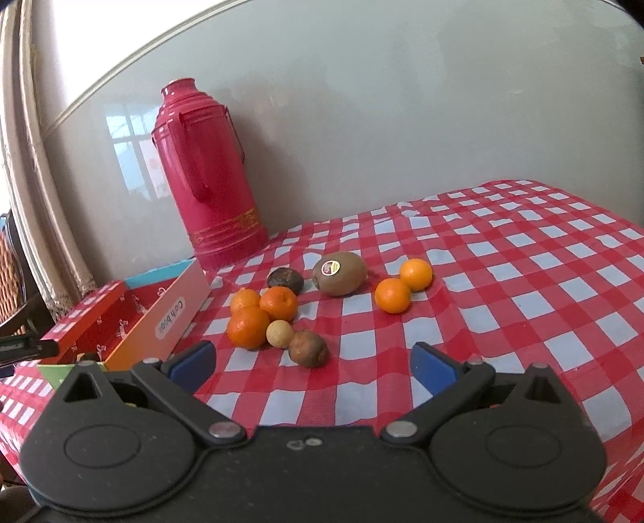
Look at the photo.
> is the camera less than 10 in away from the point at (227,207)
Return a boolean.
false
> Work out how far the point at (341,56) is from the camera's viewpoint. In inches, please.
around 18.6 in
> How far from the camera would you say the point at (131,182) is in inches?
around 24.6 in
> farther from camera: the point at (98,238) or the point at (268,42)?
the point at (98,238)
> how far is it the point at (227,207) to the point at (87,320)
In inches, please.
around 11.7 in
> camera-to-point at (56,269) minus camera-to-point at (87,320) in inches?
around 11.2 in
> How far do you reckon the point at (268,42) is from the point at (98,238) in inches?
around 27.0 in
